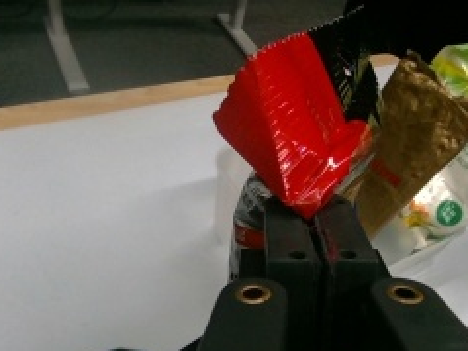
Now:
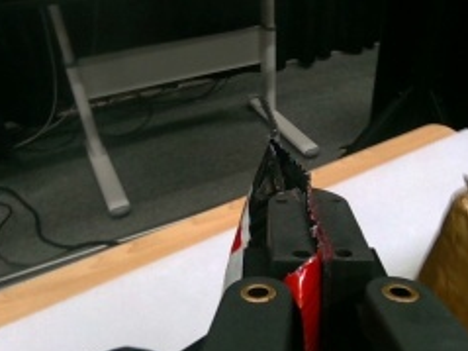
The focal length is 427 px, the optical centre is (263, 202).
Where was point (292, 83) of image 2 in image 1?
[260, 7]
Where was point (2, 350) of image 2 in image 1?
[58, 135]
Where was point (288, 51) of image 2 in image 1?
out of view
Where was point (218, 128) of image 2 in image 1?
[183, 34]
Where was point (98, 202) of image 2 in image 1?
[57, 81]
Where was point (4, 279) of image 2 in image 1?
out of view
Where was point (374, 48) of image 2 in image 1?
out of view
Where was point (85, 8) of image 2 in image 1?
out of view
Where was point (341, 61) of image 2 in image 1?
out of view
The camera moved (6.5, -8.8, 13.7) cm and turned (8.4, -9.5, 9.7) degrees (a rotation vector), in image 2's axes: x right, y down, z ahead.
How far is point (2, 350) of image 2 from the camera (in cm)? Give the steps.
Same point in image 1: (58, 135)
Lens distortion: small
Without the rotation = (58, 135) rotated by (-8.4, 9.5, -9.7) degrees = (138, 227)
Shift in x = 138 - 2 = 136 px
Pixels from centre = 138 - 263 = -125 px
Depth = (focal length * move right - pixels from centre * move ahead) / shift = (427 * 6.5 - (-125) * 13.7) / 136 = (2775.5 - (-1712.5)) / 136 = 4488 / 136 = 33.0 cm
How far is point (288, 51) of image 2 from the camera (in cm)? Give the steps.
Same point in image 1: out of view, so can't triangulate
Depth by eye: about 213.8 cm
